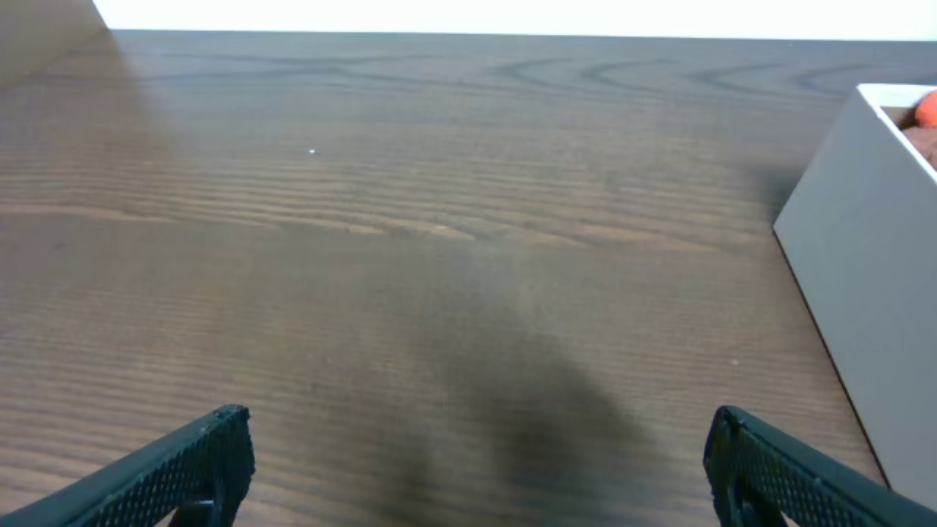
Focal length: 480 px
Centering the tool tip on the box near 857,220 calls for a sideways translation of 19.1 cm to the right.
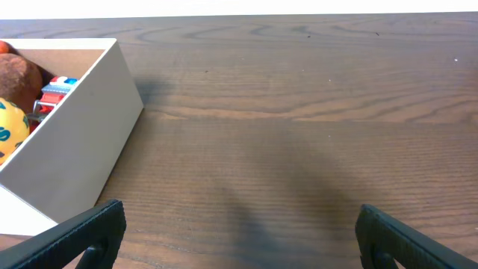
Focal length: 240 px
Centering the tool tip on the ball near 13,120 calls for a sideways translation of 19.1 cm to the left.
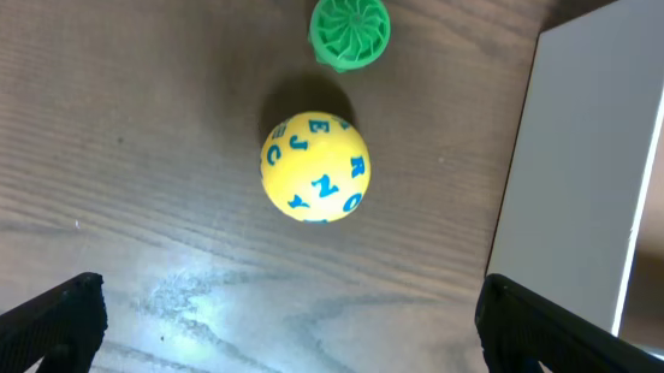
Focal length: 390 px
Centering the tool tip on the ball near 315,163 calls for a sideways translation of 1.6 cm to the right.
